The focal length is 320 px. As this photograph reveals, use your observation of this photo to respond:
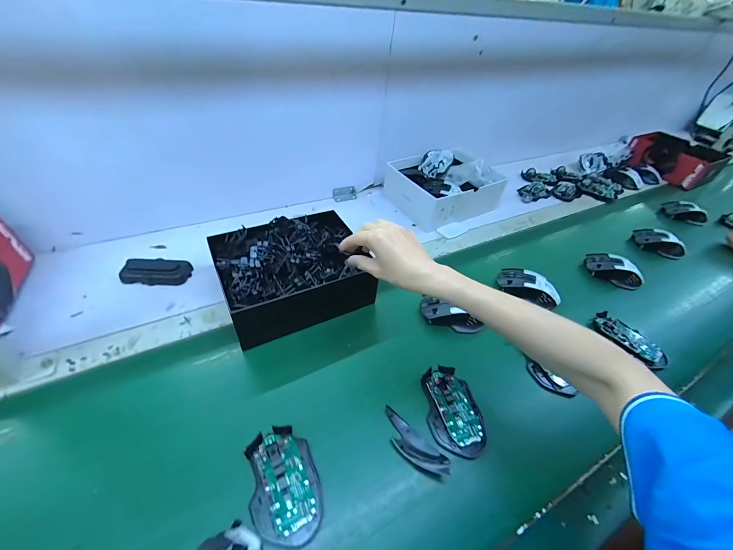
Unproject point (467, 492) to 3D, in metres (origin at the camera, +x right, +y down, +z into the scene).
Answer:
(0.118, 0.254, 0.370)

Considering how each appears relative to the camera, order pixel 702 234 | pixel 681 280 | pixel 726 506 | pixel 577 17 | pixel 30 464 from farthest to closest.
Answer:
pixel 577 17, pixel 702 234, pixel 681 280, pixel 30 464, pixel 726 506

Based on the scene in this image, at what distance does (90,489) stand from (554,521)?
0.70 meters

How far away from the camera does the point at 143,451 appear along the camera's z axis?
62.0cm

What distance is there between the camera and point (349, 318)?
512 millimetres

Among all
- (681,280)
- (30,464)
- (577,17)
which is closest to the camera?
(30,464)

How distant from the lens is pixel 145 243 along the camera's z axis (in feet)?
1.99

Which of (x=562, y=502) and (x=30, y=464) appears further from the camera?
(x=30, y=464)

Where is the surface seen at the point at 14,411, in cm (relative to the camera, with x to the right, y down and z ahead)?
(-52.3, 20.3, 47.0)

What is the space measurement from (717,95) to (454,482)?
2.22 metres

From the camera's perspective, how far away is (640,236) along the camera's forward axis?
29.07 inches

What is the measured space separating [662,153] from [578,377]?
1.14 metres

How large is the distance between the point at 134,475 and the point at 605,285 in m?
1.00

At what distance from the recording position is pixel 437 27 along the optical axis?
115.2 cm

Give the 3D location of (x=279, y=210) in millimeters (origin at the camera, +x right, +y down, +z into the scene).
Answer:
(-202, -150, 735)

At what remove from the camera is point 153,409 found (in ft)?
2.14

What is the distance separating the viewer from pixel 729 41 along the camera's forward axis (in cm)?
122.1

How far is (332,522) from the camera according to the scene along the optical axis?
33.6 cm

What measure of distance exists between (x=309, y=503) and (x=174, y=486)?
1.626 ft

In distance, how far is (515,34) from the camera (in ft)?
3.52

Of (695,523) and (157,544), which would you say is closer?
(695,523)

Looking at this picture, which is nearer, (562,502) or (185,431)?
(562,502)

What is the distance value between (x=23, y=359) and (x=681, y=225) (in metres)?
1.33
